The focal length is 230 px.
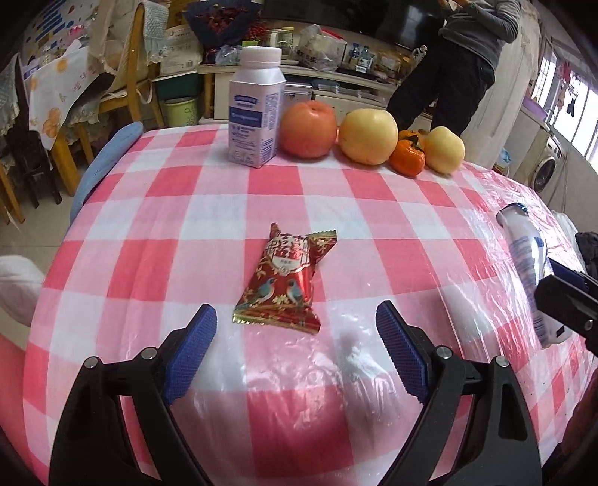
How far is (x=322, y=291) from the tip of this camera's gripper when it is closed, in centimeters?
3.3

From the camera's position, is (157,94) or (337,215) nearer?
(337,215)

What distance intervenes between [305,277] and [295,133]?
17.9cm

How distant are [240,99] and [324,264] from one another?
17.5 centimetres

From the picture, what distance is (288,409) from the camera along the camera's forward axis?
10.4 centimetres

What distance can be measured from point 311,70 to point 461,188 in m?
1.074

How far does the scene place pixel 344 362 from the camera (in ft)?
0.413

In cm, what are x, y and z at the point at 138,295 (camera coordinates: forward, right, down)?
(13.3, -11.2, 3.6)

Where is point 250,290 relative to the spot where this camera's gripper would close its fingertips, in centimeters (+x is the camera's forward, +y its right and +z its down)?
(1.0, -2.8, -0.5)

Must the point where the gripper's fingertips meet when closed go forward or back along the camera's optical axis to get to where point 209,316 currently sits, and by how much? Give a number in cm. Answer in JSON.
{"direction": "back", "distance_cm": 2.5}

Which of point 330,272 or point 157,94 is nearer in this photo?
point 330,272

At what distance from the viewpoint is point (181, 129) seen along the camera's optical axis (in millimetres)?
308

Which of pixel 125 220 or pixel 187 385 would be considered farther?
pixel 125 220

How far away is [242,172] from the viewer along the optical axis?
0.780ft

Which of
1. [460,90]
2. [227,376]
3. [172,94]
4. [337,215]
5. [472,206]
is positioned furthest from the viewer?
[172,94]

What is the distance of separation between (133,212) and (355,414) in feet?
0.804

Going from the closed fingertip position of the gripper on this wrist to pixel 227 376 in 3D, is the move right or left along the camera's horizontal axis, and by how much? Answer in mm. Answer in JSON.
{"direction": "left", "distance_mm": 39}

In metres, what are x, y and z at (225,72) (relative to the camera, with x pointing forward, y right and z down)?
(0.905, -0.365, -0.891)

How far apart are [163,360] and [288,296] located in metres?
0.080

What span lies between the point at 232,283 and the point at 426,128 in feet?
5.404

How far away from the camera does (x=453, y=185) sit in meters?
0.302

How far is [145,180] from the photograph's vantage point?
0.702 ft

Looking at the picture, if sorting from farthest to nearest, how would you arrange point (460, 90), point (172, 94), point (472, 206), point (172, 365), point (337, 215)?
point (172, 94) → point (460, 90) → point (472, 206) → point (337, 215) → point (172, 365)

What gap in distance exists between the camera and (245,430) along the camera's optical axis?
92mm

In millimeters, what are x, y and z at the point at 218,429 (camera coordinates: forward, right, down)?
(90, -42, 102)

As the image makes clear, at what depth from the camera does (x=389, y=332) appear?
96mm

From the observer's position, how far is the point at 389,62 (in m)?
1.043
